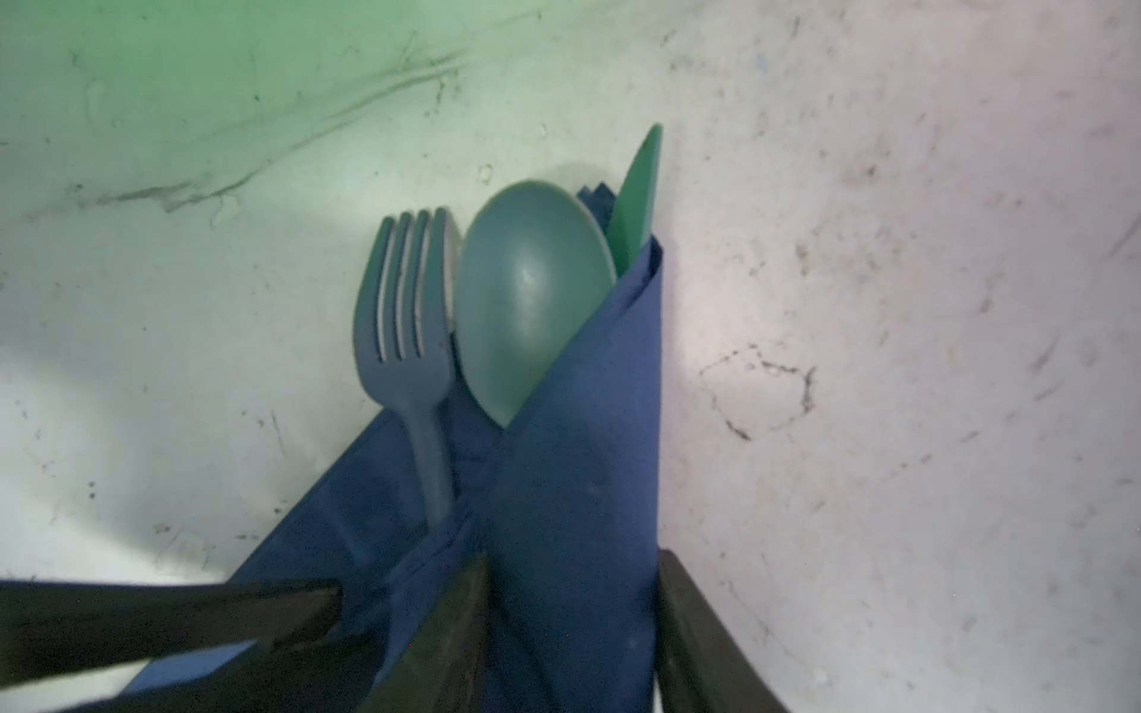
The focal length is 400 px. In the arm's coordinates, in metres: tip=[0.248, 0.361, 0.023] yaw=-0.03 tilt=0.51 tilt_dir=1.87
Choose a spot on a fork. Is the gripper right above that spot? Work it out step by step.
Fork: at (402, 343)
Where the gripper would land: (559, 574)
Error right in the picture: about -0.035 m
Error up in the picture: about 0.051 m
Picture right, in the arm's axes = (cos(yaw), sin(yaw)) = (cos(-0.03), sin(-0.03)) = (1.000, -0.030)
Picture up, in the arm's axes = (-sin(yaw), cos(yaw)) = (0.030, 1.000)
Move = error right * picture right + error up * picture up = -0.035 * (1.000, -0.030) + 0.051 * (0.030, 1.000) = (-0.033, 0.052) m
New position = tip + move = (0.248, 0.361) + (-0.033, 0.052) = (0.215, 0.413) m
Distance to move = sqrt((-0.033)^2 + 0.052^2) = 0.062 m
Lined up (within 0.02 m)? 0.062 >= 0.02, so no
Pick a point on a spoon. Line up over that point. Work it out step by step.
Spoon: at (536, 275)
Where the gripper would land: (559, 574)
Error right in the picture: about -0.002 m
Error up in the picture: about 0.064 m
Picture right, in the arm's axes = (cos(yaw), sin(yaw)) = (cos(-0.03), sin(-0.03)) = (1.000, -0.030)
Picture up, in the arm's axes = (-sin(yaw), cos(yaw)) = (0.030, 1.000)
Move = error right * picture right + error up * picture up = -0.002 * (1.000, -0.030) + 0.064 * (0.030, 1.000) = (0.000, 0.064) m
New position = tip + move = (0.248, 0.361) + (0.000, 0.064) = (0.248, 0.425) m
Distance to move = sqrt(0.000^2 + 0.064^2) = 0.064 m
Lined up already (within 0.02 m)? 0.064 >= 0.02, so no
